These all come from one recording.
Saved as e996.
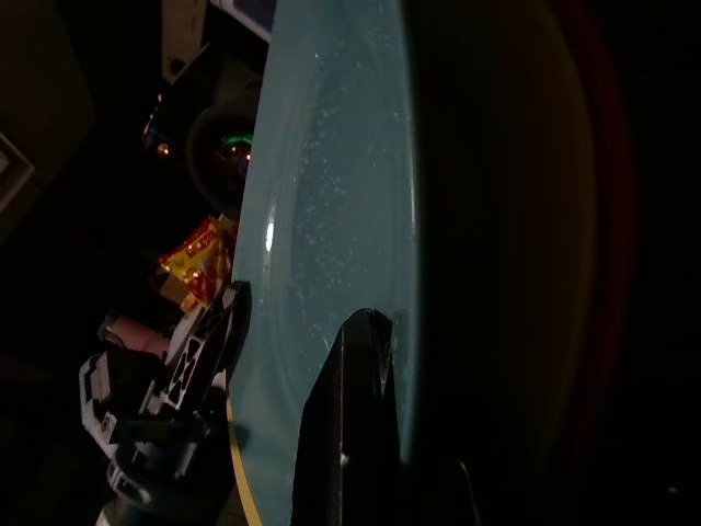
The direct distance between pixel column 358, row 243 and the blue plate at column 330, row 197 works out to 0.039 meters.
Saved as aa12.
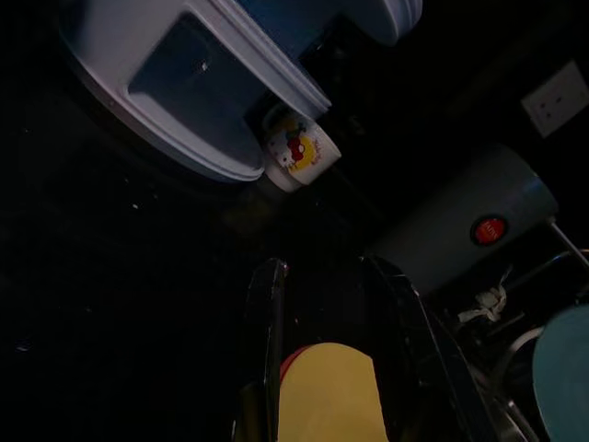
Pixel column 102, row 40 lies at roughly 0.275 meters from the camera.
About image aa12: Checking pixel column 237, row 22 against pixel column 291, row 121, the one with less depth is pixel column 237, row 22.
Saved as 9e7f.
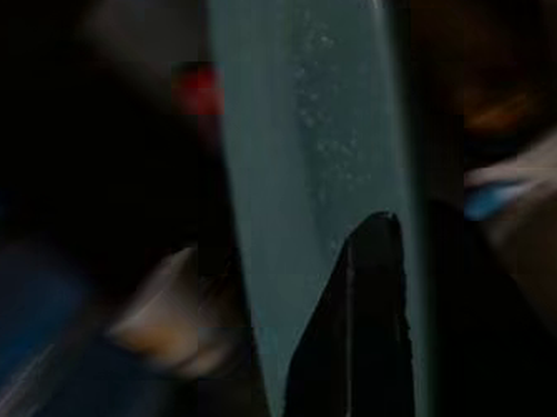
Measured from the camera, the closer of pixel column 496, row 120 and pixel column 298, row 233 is pixel column 298, row 233.
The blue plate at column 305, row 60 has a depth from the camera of 0.184 meters.
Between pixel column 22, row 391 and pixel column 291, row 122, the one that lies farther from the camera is pixel column 22, row 391.
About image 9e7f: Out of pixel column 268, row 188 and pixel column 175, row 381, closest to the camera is pixel column 268, row 188.
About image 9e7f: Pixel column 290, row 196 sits 0.210 meters from the camera.
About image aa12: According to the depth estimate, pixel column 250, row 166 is 0.401 meters from the camera.
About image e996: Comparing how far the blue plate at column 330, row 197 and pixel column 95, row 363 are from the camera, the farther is pixel column 95, row 363.
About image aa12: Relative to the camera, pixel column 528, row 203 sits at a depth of 0.488 meters.
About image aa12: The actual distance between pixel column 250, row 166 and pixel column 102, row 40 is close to 0.175 meters.
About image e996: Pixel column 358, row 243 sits 0.147 meters from the camera.
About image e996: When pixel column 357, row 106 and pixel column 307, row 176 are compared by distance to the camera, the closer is pixel column 357, row 106.
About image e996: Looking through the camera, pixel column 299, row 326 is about 0.191 meters away.
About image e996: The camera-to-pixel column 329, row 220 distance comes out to 0.178 meters.
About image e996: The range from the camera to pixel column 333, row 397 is 0.075 meters.
